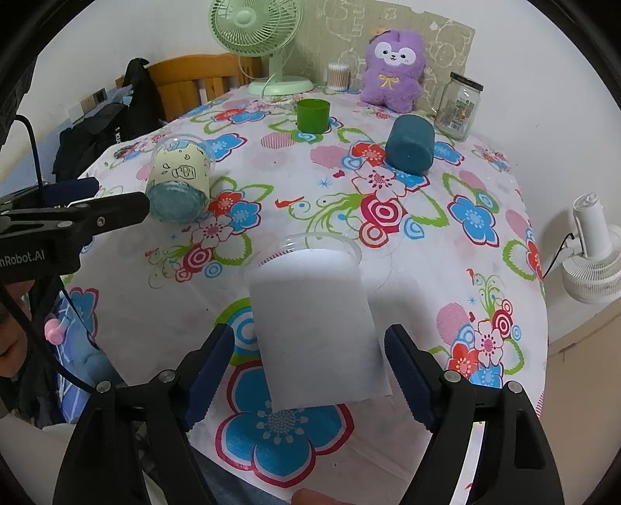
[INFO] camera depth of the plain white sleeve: 11cm
